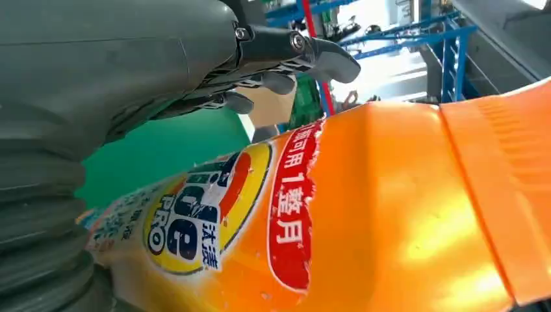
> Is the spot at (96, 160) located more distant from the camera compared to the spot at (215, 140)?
No.
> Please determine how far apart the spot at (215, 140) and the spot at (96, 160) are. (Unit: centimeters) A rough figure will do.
28 cm.
